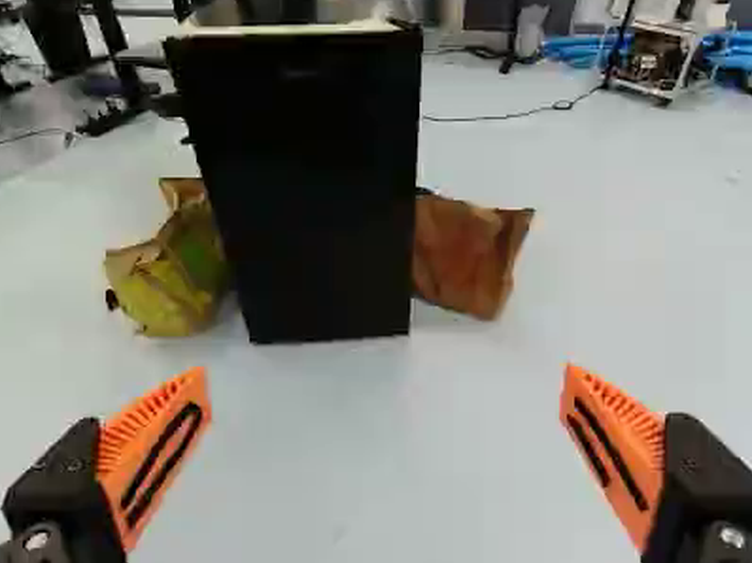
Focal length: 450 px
The 3D distance between the fridge and the yellow-green bag located at (176, 271) comes to 0.54 meters.
The real width of the fridge is roughly 0.45 meters.
In this photo, of the brown paper bag located at (471, 255) and the fridge, the more distant one is the brown paper bag.
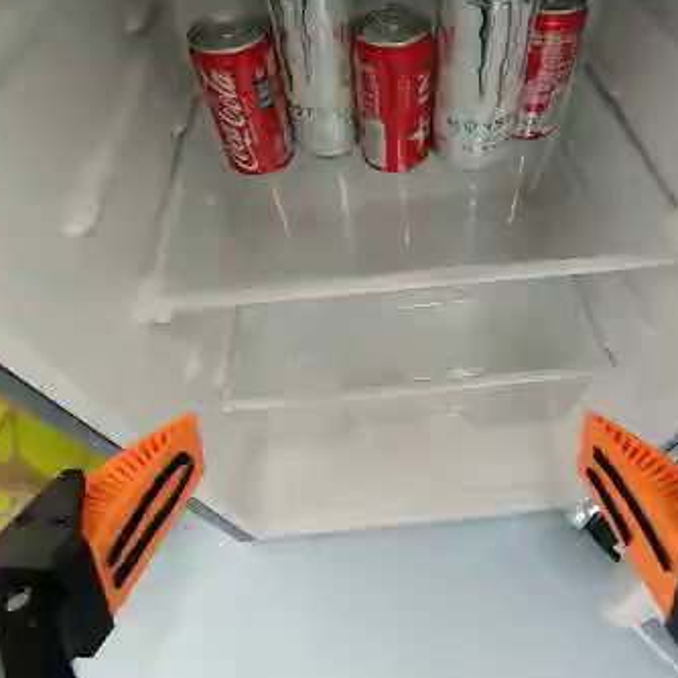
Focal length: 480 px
The 3D distance between the tall white can located at (309, 35) and the red can located at (240, 96) comes to 0.06 meters.
The real width of the red can located at (240, 96) is roughly 0.05 meters.
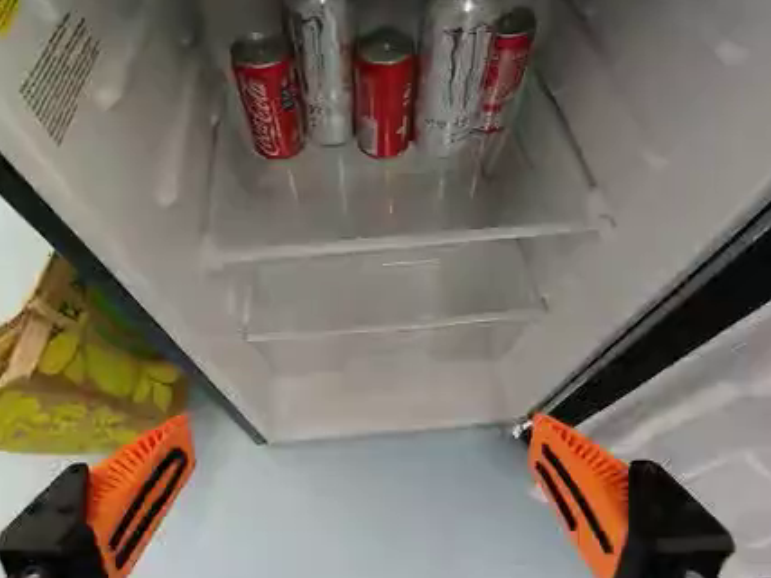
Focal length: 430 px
The 3D distance between the cans and the shelf comes to 0.19 meters.
The real width of the cans is roughly 0.05 meters.
